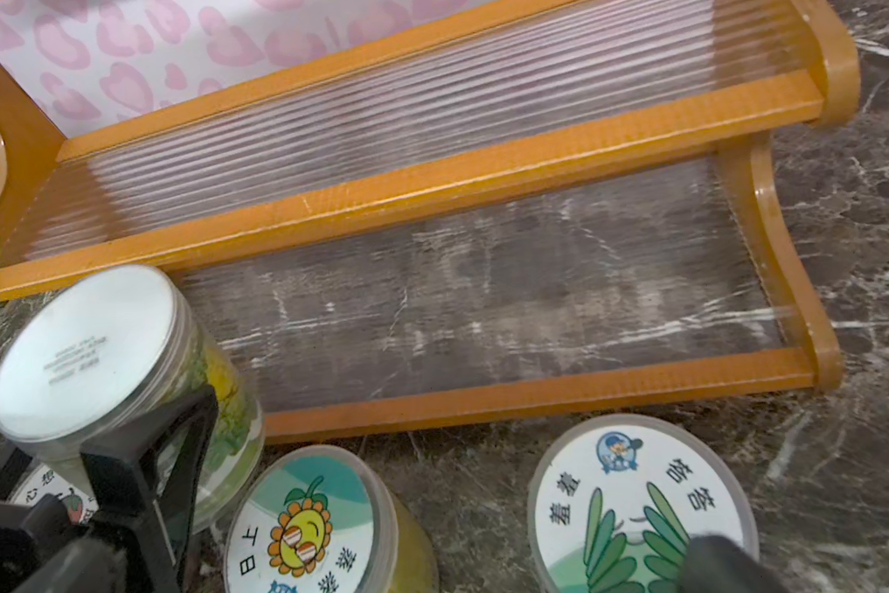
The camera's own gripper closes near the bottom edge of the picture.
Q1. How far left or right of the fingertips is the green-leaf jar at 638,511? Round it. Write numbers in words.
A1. ten centimetres to the right

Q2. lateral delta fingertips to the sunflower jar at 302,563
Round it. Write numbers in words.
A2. four centimetres to the left

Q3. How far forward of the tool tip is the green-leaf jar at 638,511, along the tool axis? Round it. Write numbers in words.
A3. ten centimetres

